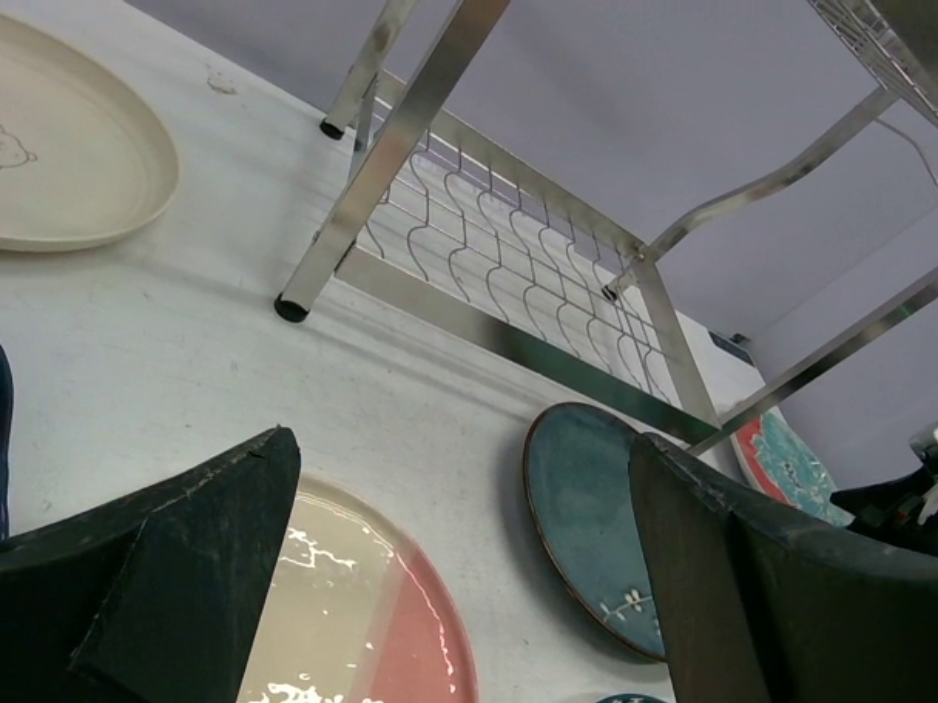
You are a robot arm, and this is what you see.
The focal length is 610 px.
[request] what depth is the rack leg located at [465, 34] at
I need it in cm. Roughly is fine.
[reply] I'd say 29 centimeters.
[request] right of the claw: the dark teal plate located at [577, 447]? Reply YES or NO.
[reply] YES
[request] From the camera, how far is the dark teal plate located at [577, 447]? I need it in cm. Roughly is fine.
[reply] I'd say 50 centimeters.
